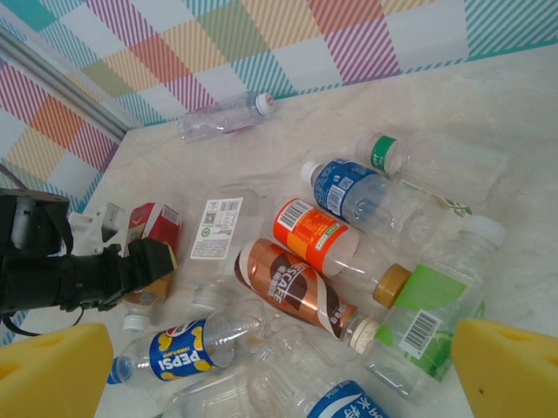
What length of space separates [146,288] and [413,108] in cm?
41.4

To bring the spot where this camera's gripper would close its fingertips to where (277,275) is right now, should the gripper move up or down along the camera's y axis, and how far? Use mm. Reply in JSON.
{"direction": "down", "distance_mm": 31}

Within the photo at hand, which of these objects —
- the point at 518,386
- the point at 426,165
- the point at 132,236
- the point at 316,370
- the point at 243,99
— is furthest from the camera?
the point at 243,99

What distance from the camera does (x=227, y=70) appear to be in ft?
1.93

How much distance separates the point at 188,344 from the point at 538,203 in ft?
1.20

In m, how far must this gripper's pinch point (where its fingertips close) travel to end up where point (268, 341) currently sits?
0.31

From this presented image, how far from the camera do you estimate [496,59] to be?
407mm

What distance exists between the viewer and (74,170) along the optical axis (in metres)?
0.80

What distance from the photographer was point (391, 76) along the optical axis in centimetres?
50.1

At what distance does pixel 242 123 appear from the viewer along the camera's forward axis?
571 mm

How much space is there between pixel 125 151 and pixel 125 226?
38.1 cm

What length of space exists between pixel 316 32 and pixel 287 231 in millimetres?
295

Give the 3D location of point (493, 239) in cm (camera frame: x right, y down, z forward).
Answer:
(18.3, 2.4, 28.3)

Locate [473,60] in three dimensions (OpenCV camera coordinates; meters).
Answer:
(0.259, -0.195, 0.441)

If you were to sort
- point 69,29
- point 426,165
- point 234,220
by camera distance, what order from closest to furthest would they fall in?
point 426,165 → point 234,220 → point 69,29

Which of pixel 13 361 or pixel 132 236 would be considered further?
pixel 132 236

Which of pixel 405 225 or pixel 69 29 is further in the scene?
pixel 69 29

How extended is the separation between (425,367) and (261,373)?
18.3 centimetres

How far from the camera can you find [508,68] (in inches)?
15.47

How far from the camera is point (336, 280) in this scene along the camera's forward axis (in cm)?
34.5

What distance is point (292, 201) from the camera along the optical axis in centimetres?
38.0

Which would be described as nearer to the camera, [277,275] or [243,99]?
[277,275]

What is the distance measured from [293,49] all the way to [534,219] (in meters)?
0.38

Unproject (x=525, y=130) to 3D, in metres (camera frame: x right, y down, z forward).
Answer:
(0.258, -0.083, 0.349)

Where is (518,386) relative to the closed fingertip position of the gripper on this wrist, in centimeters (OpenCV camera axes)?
(4.8, 0.1, -2.3)

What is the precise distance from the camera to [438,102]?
41.9 cm

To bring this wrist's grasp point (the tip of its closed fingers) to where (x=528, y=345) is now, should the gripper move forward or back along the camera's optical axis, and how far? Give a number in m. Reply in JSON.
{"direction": "back", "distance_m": 0.020}
